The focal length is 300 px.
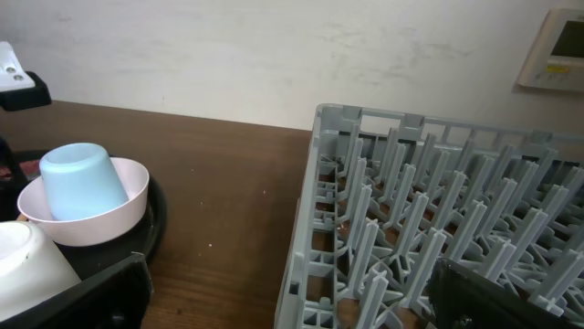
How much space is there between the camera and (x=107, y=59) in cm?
60.2

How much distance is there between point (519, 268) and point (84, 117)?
74.4cm

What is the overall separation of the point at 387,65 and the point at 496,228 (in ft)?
1.058

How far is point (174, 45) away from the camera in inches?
22.46

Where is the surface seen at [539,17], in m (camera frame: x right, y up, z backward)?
(0.399, 0.232, -0.468)

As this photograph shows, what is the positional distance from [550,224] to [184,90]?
645mm

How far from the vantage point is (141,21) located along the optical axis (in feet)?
1.828

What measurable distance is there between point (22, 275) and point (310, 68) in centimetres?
49.4

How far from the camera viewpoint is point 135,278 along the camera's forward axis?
0.086m

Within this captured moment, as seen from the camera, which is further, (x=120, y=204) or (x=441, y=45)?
(x=441, y=45)

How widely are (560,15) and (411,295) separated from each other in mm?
502

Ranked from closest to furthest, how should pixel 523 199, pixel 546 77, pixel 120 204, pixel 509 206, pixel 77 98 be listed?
pixel 120 204, pixel 509 206, pixel 523 199, pixel 546 77, pixel 77 98

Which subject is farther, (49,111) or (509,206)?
(49,111)

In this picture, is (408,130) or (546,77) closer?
(408,130)

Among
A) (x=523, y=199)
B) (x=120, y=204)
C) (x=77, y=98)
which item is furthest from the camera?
(x=77, y=98)

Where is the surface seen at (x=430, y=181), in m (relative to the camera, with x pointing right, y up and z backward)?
(0.188, -0.024, -0.393)

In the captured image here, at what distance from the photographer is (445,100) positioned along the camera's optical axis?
0.554 m

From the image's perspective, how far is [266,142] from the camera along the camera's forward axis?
565mm

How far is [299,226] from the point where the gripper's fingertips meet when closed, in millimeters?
110

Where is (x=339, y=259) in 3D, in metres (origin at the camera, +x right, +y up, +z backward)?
(0.052, -0.097, -0.302)

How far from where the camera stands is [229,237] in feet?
1.118

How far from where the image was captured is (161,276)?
0.287 meters

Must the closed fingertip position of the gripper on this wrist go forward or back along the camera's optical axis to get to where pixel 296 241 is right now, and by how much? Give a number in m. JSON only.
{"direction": "forward", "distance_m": 0.098}

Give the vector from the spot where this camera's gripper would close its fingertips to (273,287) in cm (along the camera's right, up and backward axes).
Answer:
(-1.5, -8.5, -19.1)

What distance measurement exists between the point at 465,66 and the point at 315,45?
0.270 meters

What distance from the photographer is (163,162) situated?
472 mm

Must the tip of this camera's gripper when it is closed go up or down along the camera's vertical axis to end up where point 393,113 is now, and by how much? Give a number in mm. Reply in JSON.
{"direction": "up", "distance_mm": 110}
